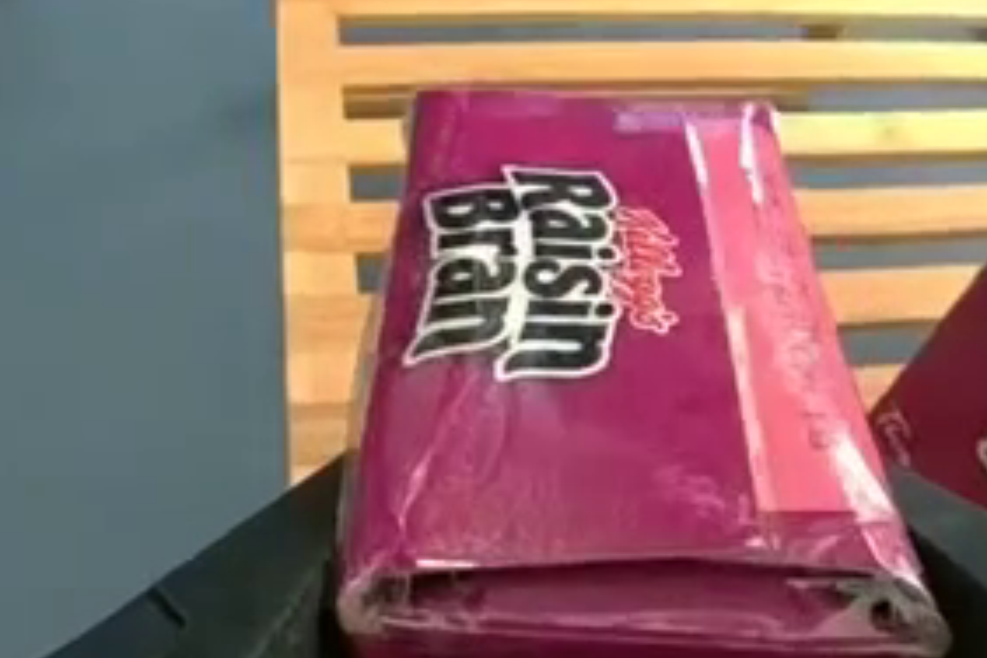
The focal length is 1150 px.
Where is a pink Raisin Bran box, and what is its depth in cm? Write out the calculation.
Location: (649, 635)
Edges: (344, 521), (897, 521)
Size in pixels = 897 - 344 = 553 px
Physical size ≈ 4.2 cm
Distance = focal length * physical size / size in pixels = 1150 * 4.2 / 553 = 8.7 cm
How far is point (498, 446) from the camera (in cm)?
9.0
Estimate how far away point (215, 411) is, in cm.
42.6
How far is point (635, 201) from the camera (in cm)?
11.0
